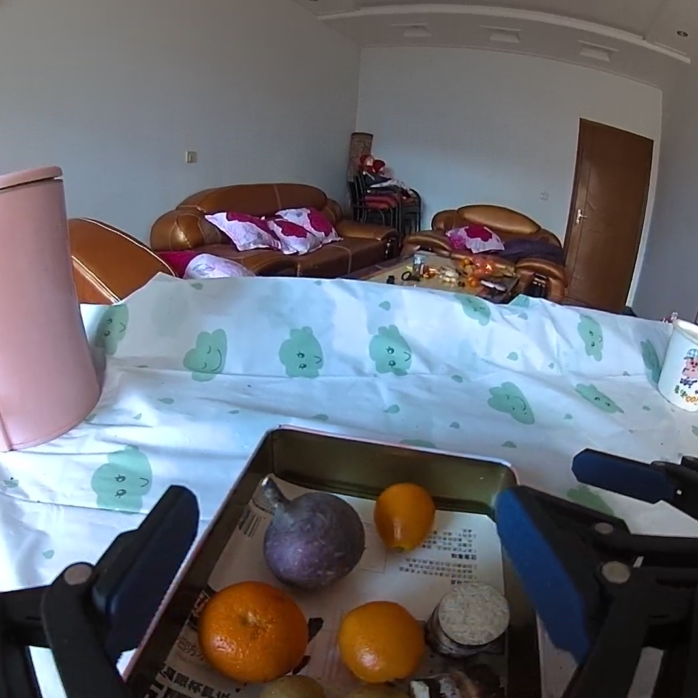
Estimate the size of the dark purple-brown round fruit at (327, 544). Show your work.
Real size ≈ 4.5 cm
Opposite edges: (268, 525), (361, 556)
Size in the image = √((361 − 268)² + (556 − 525)²) = 98 px
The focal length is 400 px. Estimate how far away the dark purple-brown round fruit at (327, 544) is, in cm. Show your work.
Depth = focal length × real size / size in the image = 400 × 4.5 / 98 = 18.4 cm
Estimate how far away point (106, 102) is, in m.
1.639
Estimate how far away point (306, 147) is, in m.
3.495
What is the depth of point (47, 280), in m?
0.238
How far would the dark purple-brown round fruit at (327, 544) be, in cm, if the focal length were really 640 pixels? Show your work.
Depth = focal length × real size / size in the image = 640 × 4.5 / 98 = 29.4 cm
